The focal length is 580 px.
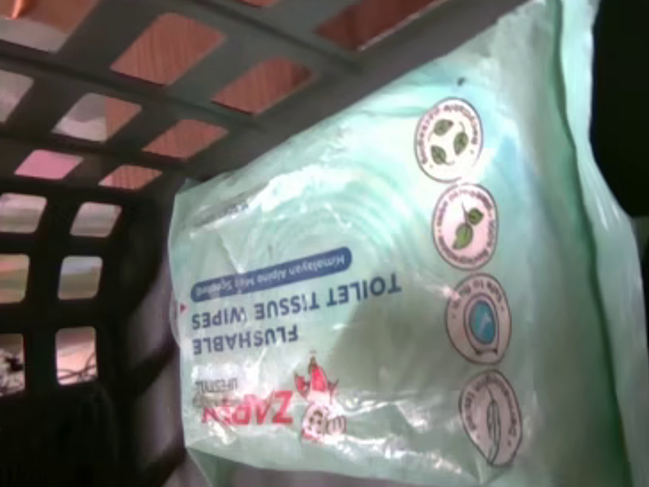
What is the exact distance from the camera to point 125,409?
0.703 feet

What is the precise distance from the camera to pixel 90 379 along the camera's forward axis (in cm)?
21.1

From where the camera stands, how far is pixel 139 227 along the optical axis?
0.20m

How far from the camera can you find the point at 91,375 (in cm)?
21.1

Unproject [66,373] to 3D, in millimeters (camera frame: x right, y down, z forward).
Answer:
(-88, 44, 207)

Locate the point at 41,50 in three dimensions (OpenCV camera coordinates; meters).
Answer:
(-0.053, -0.036, 0.110)

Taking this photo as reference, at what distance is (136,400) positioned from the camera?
214 mm

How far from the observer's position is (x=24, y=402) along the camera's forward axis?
0.20 meters

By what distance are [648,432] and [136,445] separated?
6.95 inches

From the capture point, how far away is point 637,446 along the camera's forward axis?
3.40 inches

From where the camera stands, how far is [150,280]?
0.685ft

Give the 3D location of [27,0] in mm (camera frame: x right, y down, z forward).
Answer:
(-155, -127, 307)

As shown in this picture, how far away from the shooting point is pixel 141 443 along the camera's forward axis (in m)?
0.21
